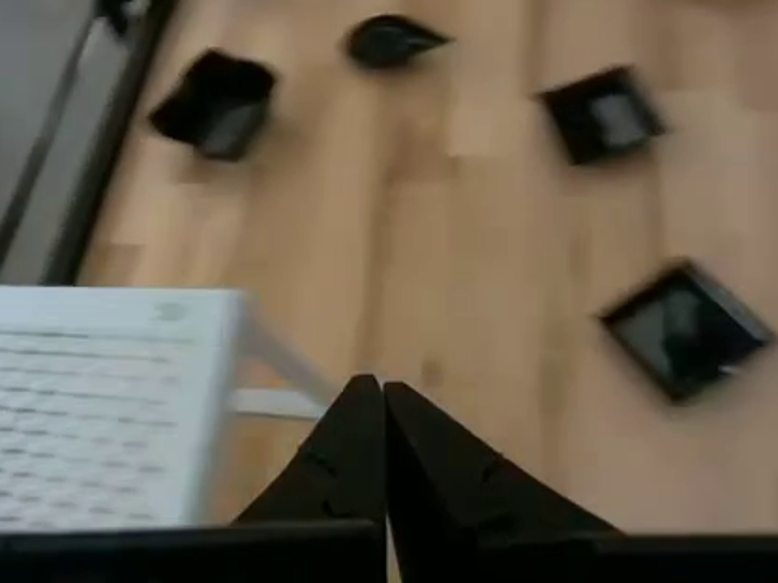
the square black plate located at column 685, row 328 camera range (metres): 0.318
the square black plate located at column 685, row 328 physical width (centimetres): 6.2
